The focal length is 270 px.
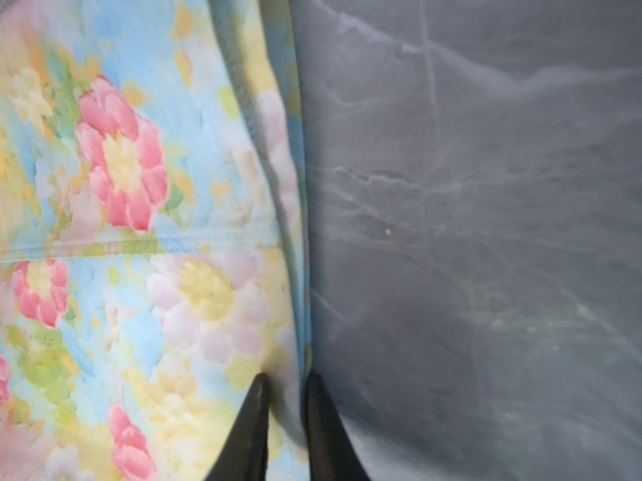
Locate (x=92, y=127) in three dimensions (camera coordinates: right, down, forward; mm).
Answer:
(-88, -41, 92)

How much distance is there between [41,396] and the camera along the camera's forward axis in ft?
0.41

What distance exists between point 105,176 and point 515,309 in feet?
0.47

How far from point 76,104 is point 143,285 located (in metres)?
0.07

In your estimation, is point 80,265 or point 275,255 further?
point 80,265

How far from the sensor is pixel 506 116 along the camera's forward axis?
0.08m

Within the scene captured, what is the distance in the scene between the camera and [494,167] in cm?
7.9

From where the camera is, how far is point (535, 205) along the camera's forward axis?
0.256 ft

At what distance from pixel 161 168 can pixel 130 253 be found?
0.04m

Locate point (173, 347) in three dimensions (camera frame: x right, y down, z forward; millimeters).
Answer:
(-57, 39, 98)

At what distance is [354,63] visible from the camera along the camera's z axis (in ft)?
0.27

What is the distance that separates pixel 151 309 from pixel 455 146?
0.12m

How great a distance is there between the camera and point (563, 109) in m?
0.07

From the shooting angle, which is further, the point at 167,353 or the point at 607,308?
the point at 167,353

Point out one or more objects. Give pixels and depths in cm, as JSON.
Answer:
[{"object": "cloth", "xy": [98, 209], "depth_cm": 9.8}]

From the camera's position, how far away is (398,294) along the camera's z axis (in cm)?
8.9

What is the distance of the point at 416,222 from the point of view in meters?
0.09
